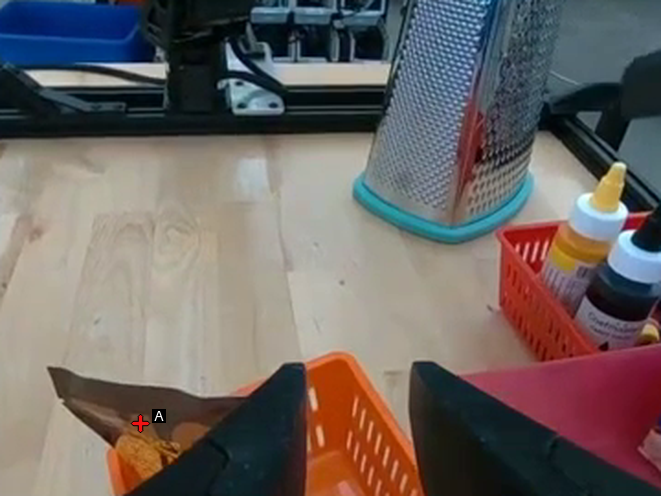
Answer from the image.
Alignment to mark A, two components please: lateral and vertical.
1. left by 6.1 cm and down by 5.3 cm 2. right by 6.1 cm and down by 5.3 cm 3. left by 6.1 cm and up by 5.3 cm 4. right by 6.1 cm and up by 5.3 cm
1.

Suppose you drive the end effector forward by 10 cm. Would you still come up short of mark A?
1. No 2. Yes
1.

